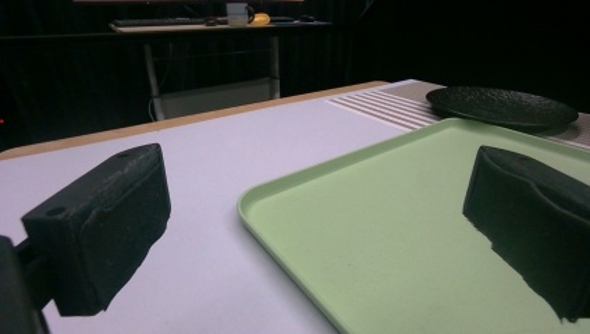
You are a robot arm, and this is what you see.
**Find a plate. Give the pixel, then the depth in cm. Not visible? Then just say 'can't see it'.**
<501, 106>, 51.2 cm

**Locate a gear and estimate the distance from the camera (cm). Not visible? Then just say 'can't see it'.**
can't see it

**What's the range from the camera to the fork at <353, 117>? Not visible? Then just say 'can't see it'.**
can't see it

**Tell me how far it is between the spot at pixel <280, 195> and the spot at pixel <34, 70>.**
163.9 cm.

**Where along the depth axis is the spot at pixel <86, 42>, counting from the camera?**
100.3 cm.

